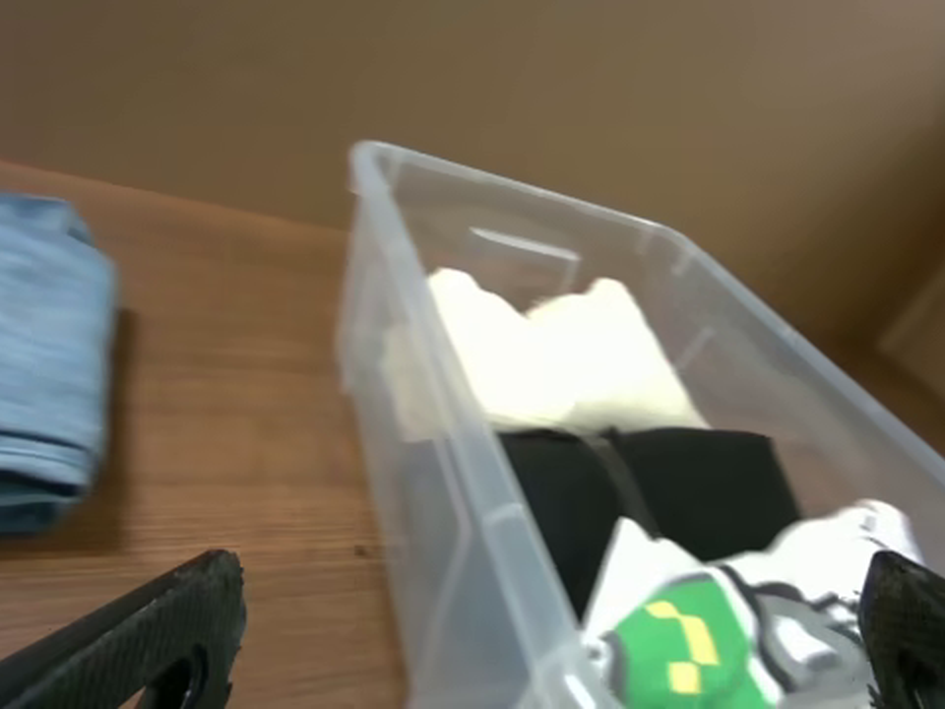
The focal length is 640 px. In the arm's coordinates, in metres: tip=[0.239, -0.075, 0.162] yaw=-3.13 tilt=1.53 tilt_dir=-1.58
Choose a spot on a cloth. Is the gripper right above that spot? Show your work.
Cloth: at (18, 274)
Spot straight below the gripper: below the image
Error right in the image ≈ -0.224 m
Error up in the image ≈ 0.219 m
Image right, in the arm's axes = (cos(yaw), sin(yaw)) = (cos(-3.13), sin(-3.13)) = (-1.000, -0.012)
Image up, in the arm's axes = (-sin(yaw), cos(yaw)) = (0.012, -1.000)
Move = error right * image right + error up * image up = -0.224 * (-1.000, -0.012) + 0.219 * (0.012, -1.000) = (0.227, -0.216) m
Target = tip + move = (0.239, -0.075) + (0.227, -0.216) = (0.466, -0.291) m
Length of the move = sqrt(0.227^2 + (-0.216)^2) = 0.313 m
Lined up (within 0.02 m)? 0.313 >= 0.02, so no
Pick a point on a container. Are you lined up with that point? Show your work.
Container: at (443, 215)
Spot straight below the gripper: below the image
Error right in the image ≈ -0.051 m
Error up in the image ≈ 0.358 m
Image right, in the arm's axes = (cos(yaw), sin(yaw)) = (cos(-3.13), sin(-3.13)) = (-1.000, -0.012)
Image up, in the arm's axes = (-sin(yaw), cos(yaw)) = (0.012, -1.000)
Move = error right * image right + error up * image up = -0.051 * (-1.000, -0.012) + 0.358 * (0.012, -1.000) = (0.055, -0.357) m
Target = tip + move = (0.239, -0.075) + (0.055, -0.357) = (0.294, -0.432) m
Length of the move = sqrt(0.055^2 + (-0.357)^2) = 0.361 m
Lined up (within 0.02 m)? 0.361 >= 0.02, so no
